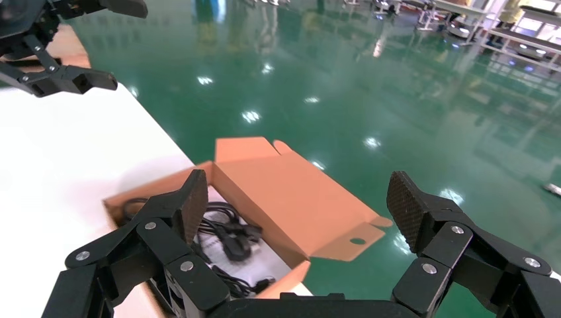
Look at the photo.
### What is the range offset of the point at (49,189) behind the point at (147,220)?
Approximately 348mm

### Give me the depth of the point at (291,195).
Approximately 492mm

### Give the depth of the point at (63,297) relative to the camera.
Approximately 71mm

### What is the distance between the camera and the point at (146,179)?
Approximately 513mm

### Does the point at (215,220) appear deeper in the image than the point at (194,189)?
Yes

